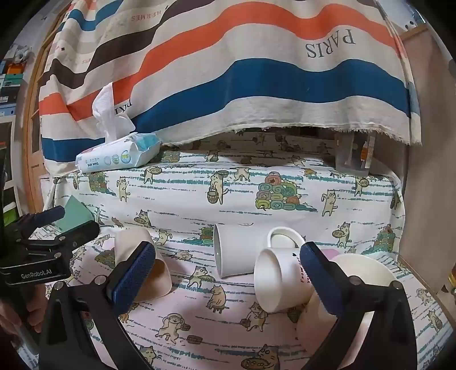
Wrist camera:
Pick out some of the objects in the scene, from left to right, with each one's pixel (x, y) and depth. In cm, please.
1. baby wipes pack: [134, 149]; 29.7 cm
2. beige cup: [158, 283]; 19.3 cm
3. white mug: [237, 248]; 21.6 cm
4. white mug: [281, 282]; 14.8 cm
5. clear plastic container: [354, 150]; 24.0 cm

